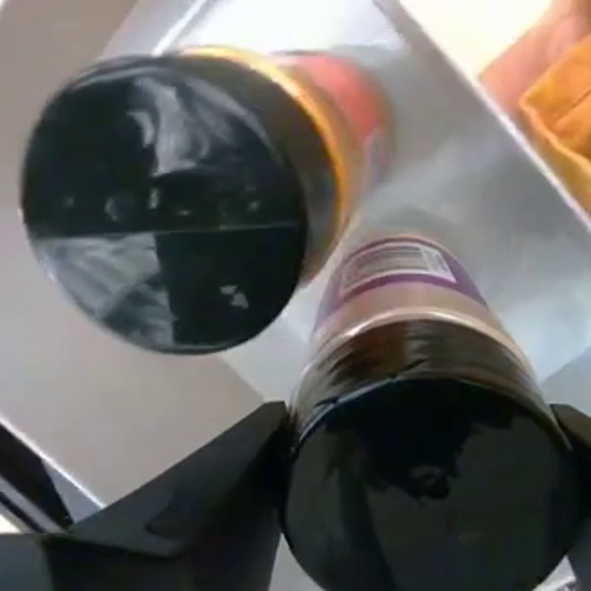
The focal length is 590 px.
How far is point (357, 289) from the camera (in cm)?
12.4
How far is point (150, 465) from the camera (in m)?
0.193
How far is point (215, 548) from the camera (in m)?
0.066
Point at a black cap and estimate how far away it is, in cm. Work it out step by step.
Position in the image: (164, 190)
Opposite edges: (164, 58), (164, 350)
Apparent size = 350 - 58 = 292 px
Real size ≈ 4.5 cm
Distance = focal length × real size / apparent size = 590 × 4.5 / 292 = 9.1 cm
